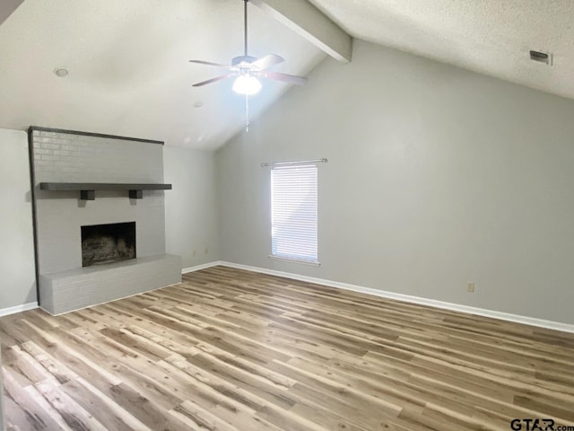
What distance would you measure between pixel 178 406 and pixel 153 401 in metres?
0.20

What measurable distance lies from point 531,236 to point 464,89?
1864 mm

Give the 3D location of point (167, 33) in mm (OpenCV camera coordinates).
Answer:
(-1294, -1963, 3648)

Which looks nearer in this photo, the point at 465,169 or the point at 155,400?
the point at 155,400

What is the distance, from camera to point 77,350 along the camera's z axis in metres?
3.26

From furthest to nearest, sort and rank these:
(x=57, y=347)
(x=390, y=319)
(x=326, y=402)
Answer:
1. (x=390, y=319)
2. (x=57, y=347)
3. (x=326, y=402)

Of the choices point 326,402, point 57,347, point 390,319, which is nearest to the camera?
point 326,402

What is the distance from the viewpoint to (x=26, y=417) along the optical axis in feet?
7.59

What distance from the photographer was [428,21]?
2.75 m

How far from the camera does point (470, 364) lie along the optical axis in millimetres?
2938

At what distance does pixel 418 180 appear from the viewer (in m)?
4.44

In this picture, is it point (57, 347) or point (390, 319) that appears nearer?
point (57, 347)

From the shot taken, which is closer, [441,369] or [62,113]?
[441,369]

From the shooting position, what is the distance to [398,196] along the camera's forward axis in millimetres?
4609

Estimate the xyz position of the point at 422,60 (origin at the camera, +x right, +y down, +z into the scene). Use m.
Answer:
(1.73, -1.97, 4.29)

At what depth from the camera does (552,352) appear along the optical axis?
10.3 ft

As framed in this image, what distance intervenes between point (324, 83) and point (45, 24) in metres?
3.51

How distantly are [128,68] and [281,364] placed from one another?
11.9 ft

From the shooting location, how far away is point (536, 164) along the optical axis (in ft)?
12.0

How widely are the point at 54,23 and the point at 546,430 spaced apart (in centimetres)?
499

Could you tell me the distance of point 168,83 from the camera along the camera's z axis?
4.41 metres

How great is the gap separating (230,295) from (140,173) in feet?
8.24

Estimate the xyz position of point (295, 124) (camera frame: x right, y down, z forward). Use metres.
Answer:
(0.14, -1.50, 5.57)
